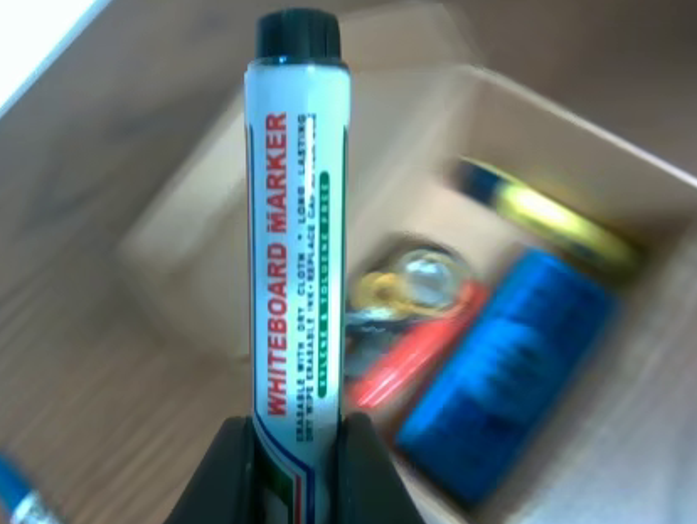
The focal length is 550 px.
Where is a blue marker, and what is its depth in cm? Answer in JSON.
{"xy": [21, 504], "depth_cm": 36.3}
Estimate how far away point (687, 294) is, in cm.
32.3
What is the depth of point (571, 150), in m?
0.285
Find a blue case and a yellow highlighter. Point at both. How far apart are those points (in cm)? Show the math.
Blue case: at (489, 398), depth ≈ 30.2 cm
Yellow highlighter: at (500, 191), depth ≈ 34.1 cm
Gap in the image plane ≈ 12.1 cm
Depth gap = 34.1 − 30.2 = 3.9 cm
Straight-line distance = √(gap in the image plane² + depth gap²) = √(12.1² + 3.9²) = 12.7 cm
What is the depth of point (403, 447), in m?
0.312
